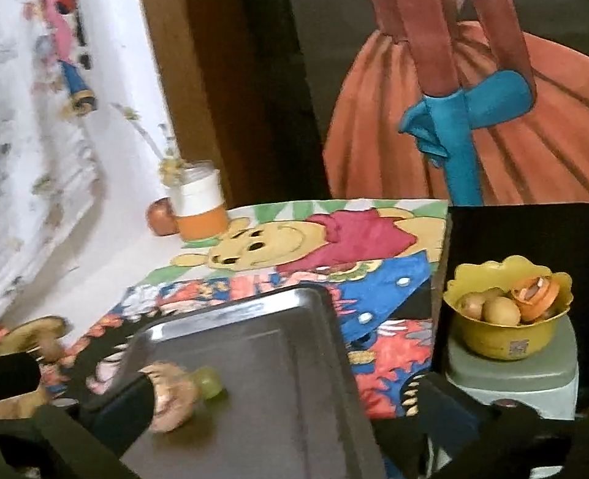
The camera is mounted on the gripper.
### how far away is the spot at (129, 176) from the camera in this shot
roughly 73.9 cm

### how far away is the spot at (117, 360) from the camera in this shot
roughly 42.1 cm

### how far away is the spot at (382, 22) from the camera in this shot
roughly 74.9 cm

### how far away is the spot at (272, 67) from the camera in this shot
roughly 86.0 cm

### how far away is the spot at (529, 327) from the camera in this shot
roughly 60.6 cm

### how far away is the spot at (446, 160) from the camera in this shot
roughly 81.6 cm

